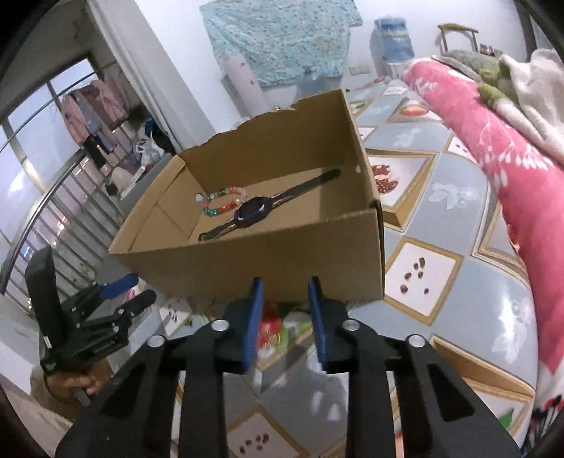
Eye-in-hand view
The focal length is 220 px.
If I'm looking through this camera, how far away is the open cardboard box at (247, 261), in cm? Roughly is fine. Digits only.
15
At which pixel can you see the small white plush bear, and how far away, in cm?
not in the image
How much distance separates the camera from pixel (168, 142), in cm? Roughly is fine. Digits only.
157
